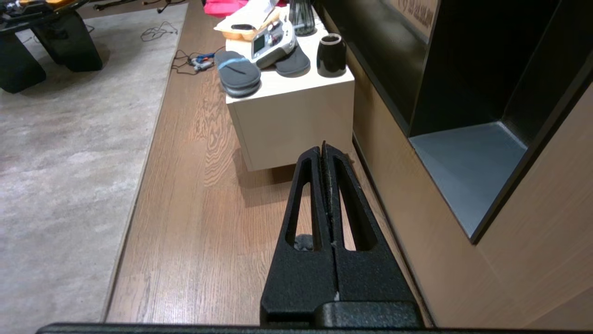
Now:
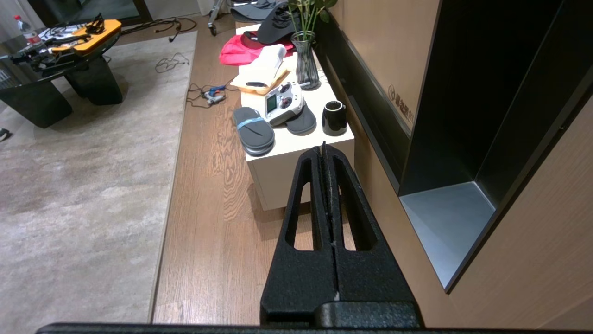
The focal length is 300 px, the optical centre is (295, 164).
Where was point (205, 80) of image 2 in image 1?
[194, 48]
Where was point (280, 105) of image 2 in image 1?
[269, 44]
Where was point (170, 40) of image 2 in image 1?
[159, 11]
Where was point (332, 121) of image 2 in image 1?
[329, 62]
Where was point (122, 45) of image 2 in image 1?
[106, 15]
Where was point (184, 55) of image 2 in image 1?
[172, 25]
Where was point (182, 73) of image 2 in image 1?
[169, 41]
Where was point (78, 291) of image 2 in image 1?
[30, 261]
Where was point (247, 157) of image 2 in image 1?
[228, 101]
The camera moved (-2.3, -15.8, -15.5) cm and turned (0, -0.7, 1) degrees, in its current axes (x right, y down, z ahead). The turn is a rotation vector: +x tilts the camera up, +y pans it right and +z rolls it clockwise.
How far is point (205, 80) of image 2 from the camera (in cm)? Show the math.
Match in image 1: (194, 48)
Lens distortion: small
With the camera's turn undone = (194, 48) rotated by (0, 0.7, -1) degrees = (196, 50)
Disparity in y = 50 − 80 = -30 px
Pixels from centre = 50 − 164 = -114 px
Depth = (focal length × move down − pixels from centre × move ahead) ÷ disparity = (300 × (-15.8) − (-114) × (-15.5)) ÷ (-30) = (-4740 − 1767) ÷ (-30) = -6507 ÷ (-30) = 216.9 cm
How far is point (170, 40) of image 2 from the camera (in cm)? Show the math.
Match in image 1: (159, 11)
Lens distortion: small
With the camera's turn undone = (159, 11) rotated by (0, 0.7, -1) degrees = (161, 14)
Disparity in y = 14 − 40 = -26 px
Pixels from centre = 14 − 164 = -150 px
Depth = (focal length × move down − pixels from centre × move ahead) ÷ disparity = (300 × (-15.8) − (-150) × (-15.5)) ÷ (-26) = (-4740 − 2325) ÷ (-26) = -7065 ÷ (-26) = 271.7 cm
